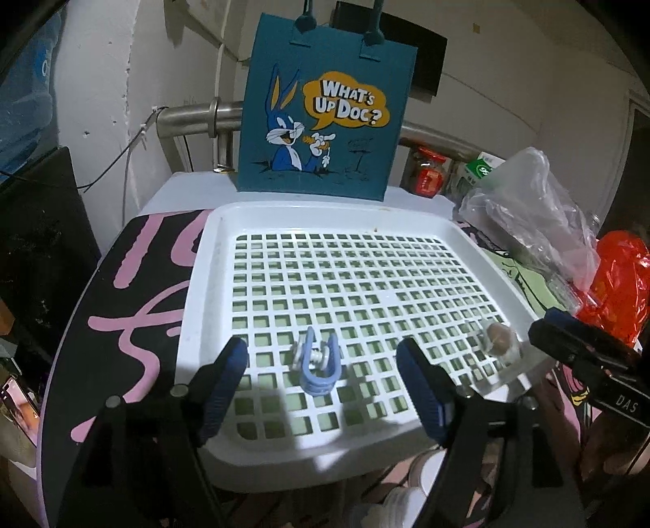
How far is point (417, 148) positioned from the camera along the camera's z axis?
468 millimetres

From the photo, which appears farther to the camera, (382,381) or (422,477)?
(382,381)

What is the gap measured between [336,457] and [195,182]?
1.445 ft

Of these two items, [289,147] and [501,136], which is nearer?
[289,147]

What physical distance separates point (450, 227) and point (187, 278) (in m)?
0.330

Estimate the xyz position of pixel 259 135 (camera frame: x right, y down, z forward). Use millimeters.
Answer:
(-95, -210, 328)

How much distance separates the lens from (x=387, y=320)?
0.638 feet

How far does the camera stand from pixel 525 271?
0.329 meters

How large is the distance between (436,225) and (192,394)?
343 millimetres

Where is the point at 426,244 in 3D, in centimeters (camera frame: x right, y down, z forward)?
(13.6, -3.9, 30.4)

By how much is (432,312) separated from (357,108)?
1.069 feet

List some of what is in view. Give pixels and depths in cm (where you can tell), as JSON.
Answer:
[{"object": "white grid tray", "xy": [203, 284], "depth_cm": 15.9}, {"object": "blue clip", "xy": [315, 364], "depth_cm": 15.1}, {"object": "clear plastic bag", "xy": [523, 211]}, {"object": "blue tote bag", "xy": [325, 113], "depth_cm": 33.2}]

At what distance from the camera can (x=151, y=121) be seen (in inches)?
11.68

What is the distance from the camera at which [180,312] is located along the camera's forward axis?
0.583 feet

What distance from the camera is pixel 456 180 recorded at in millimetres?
503

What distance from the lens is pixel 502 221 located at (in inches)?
13.93

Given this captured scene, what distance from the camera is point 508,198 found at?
1.164 ft

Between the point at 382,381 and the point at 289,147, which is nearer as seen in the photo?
the point at 382,381
